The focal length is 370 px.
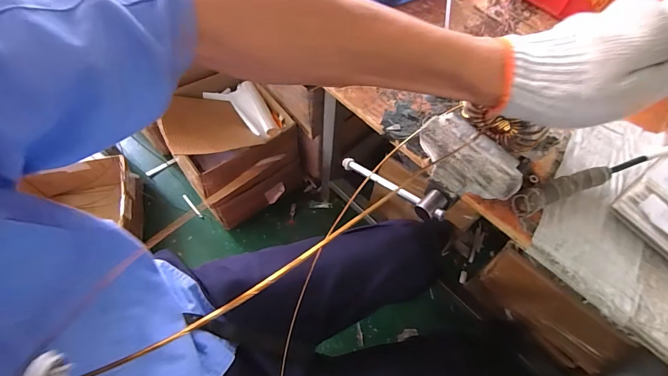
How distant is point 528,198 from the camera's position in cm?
44.3

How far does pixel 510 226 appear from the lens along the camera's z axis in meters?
0.46

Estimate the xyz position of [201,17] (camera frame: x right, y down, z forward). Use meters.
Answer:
(-0.091, -0.118, 0.255)

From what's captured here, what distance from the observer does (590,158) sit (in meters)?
0.50

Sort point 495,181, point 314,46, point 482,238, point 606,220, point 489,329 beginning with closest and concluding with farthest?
point 314,46 → point 495,181 → point 606,220 → point 489,329 → point 482,238

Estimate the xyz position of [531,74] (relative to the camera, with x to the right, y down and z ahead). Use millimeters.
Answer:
(131, -75, 244)

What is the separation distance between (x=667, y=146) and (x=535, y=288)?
0.48 meters

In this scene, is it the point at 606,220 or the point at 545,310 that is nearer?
the point at 606,220

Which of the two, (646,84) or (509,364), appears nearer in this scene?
(646,84)

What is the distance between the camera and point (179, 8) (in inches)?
9.61

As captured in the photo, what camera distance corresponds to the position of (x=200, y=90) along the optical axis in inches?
44.84

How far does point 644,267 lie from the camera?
430 mm

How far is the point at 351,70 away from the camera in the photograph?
276 millimetres

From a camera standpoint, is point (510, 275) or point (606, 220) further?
point (510, 275)

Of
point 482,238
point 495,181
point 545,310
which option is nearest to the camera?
point 495,181

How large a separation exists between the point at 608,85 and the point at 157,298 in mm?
454

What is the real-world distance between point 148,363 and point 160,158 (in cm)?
110.9

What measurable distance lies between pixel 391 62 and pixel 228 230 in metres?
1.09

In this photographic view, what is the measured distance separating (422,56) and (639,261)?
38.9 centimetres

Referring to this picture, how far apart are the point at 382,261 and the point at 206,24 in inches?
15.63

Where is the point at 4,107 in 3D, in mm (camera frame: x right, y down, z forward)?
(-174, -42, 195)

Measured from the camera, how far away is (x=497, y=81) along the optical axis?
0.824 feet

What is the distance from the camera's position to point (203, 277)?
52.0 centimetres
